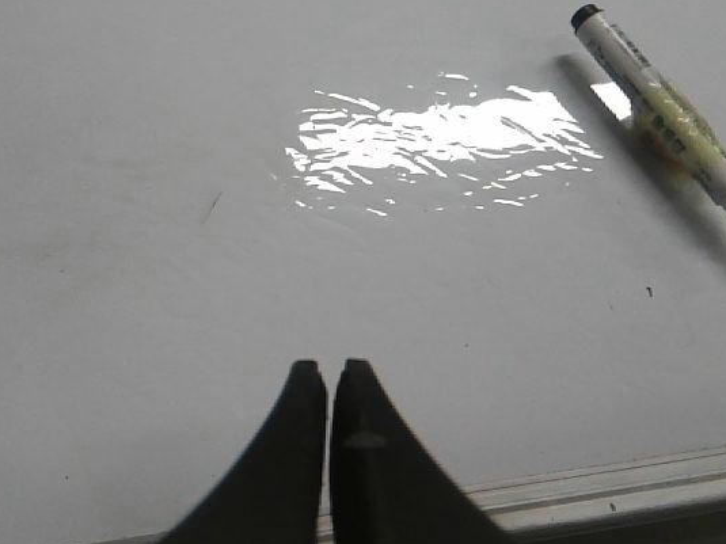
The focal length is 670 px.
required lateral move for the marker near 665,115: Right
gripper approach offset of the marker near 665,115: 0.190 m
